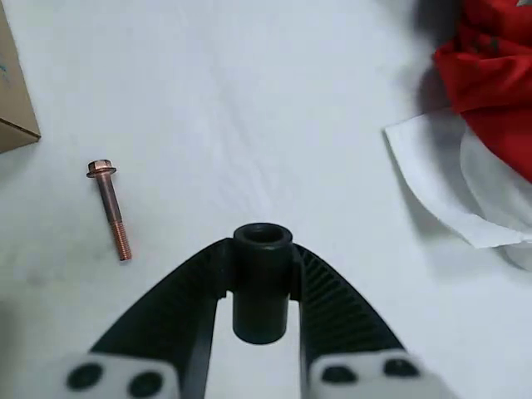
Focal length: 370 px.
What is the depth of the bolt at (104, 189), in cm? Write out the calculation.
Physical size ~ 6.1 cm
Edge pixels: (99, 159), (114, 242)
Apparent size = sqrt((114 - 99)**2 + (242 - 159)**2) = 84 px
Depth = focal length * physical size / apparent size = 370 * 6.1 / 84 = 26.9 cm
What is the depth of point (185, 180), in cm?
28.3
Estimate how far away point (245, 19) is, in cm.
29.9
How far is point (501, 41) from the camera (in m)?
0.248
